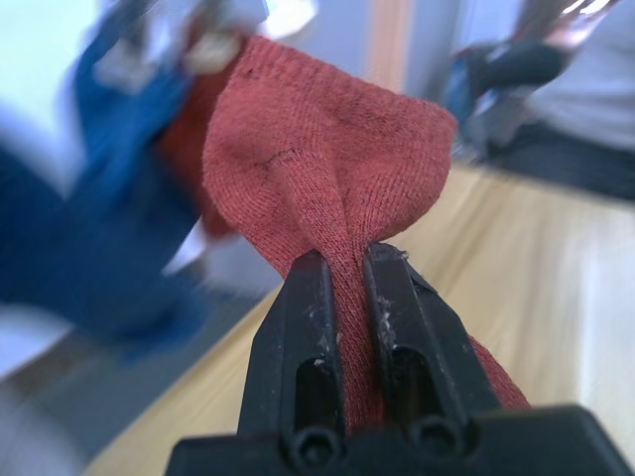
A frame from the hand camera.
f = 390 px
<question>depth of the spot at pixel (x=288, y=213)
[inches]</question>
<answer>4.0 inches</answer>
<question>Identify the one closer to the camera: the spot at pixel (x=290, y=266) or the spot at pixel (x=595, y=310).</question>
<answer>the spot at pixel (x=290, y=266)</answer>
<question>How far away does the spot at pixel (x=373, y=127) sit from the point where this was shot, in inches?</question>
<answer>4.2 inches</answer>
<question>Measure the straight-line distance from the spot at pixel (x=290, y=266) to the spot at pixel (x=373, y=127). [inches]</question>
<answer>1.7 inches</answer>
